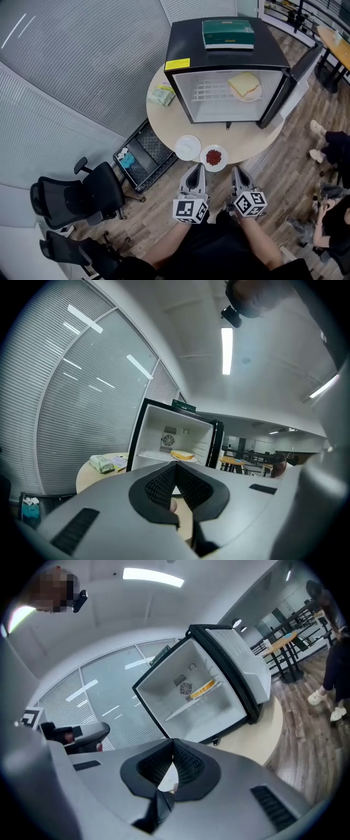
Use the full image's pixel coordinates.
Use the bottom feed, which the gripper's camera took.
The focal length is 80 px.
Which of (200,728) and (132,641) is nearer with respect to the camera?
(200,728)

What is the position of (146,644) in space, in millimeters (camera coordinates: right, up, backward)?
(-598, 1177, -1543)

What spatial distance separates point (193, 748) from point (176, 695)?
0.513m

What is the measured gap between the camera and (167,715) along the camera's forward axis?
50.6 centimetres

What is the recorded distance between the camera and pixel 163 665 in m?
0.382

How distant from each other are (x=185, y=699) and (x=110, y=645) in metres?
1.823

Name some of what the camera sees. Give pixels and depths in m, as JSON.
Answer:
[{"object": "fridge", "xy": [202, 691], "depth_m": 0.372}]

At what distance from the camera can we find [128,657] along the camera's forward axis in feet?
4.255

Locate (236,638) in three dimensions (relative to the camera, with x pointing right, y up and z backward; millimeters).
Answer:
(378, 374, -364)

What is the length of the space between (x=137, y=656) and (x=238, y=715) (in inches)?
66.22

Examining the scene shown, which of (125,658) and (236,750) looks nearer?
(236,750)

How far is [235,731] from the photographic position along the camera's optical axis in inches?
12.50

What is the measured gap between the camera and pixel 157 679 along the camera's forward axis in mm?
473

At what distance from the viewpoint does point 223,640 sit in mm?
303

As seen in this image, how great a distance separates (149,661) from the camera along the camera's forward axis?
1417mm

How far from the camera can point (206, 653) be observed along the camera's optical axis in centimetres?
30.2

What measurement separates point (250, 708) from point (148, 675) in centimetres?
47.7

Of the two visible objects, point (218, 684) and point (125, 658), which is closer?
point (218, 684)
